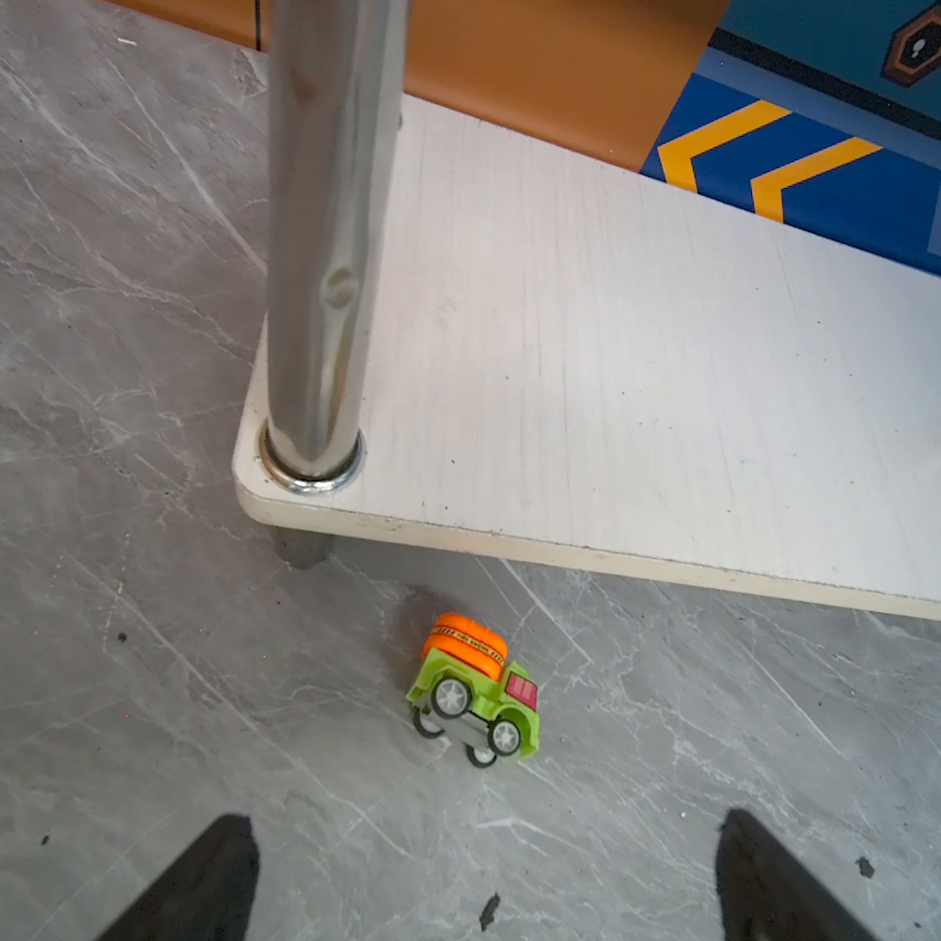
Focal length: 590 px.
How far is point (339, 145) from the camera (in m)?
0.091
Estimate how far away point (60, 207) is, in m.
0.262
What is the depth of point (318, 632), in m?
0.220
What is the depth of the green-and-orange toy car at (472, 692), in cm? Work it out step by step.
Actual size ≈ 4.5 cm
Endpoints: (423, 664), (538, 730)
Size in pixels = √((538 - 423)² + (730 - 664)²) = 133 px
Distance from the camera = focal length · actual size / size in pixels = 590 · 4.5 / 133 = 20.0 cm
